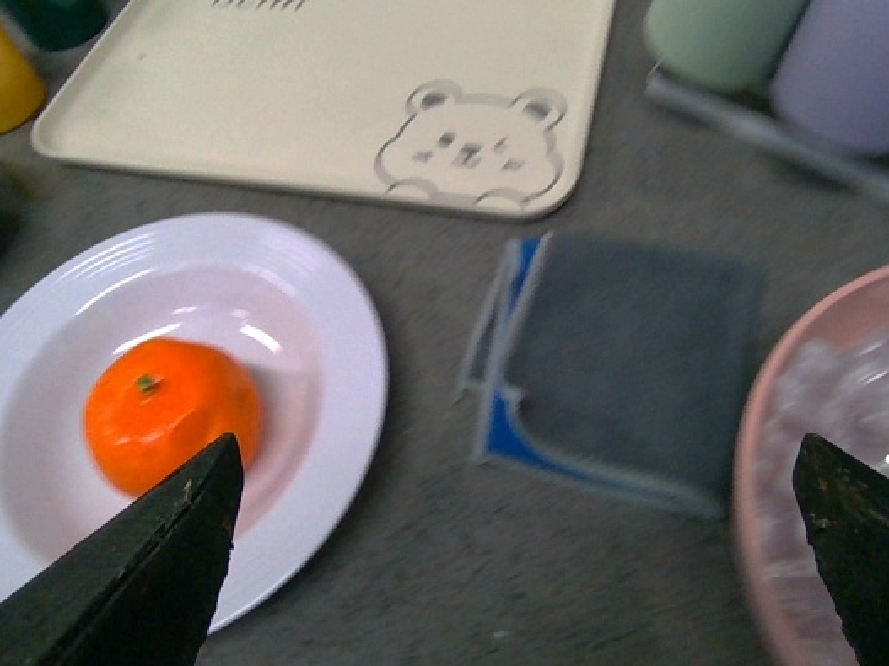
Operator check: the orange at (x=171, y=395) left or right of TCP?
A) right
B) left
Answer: B) left
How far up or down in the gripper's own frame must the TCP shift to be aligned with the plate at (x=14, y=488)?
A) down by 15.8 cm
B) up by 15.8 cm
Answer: A) down by 15.8 cm
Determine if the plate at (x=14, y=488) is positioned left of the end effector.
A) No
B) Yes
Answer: B) Yes
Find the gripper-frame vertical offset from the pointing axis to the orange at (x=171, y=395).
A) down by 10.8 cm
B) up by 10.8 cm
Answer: A) down by 10.8 cm
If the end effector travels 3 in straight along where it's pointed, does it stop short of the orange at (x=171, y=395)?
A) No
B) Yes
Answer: B) Yes
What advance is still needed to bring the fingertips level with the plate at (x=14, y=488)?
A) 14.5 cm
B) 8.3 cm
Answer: A) 14.5 cm
